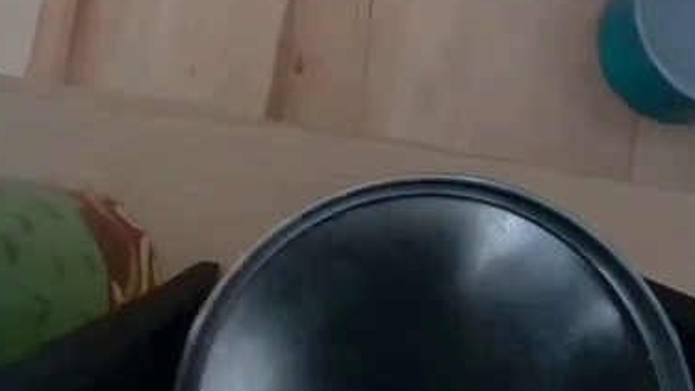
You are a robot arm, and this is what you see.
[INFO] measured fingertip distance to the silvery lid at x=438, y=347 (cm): 2.9
